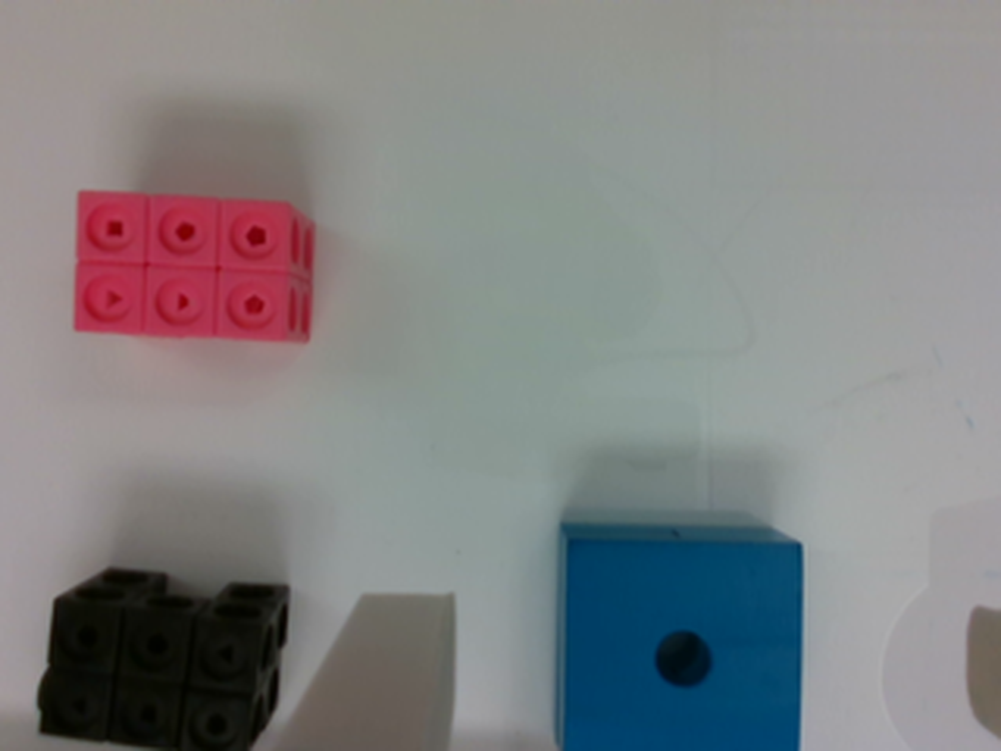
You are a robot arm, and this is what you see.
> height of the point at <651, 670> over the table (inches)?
1.2
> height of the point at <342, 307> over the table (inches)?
0.0
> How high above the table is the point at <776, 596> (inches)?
1.2
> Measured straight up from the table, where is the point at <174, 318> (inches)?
1.4
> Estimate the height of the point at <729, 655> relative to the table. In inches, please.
1.2
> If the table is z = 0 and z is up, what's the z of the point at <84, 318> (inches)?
1.5
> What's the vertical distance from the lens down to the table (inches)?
12.3
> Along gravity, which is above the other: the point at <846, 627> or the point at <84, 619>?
point at <84, 619>
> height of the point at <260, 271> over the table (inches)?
1.5
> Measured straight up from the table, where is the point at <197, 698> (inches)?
1.5
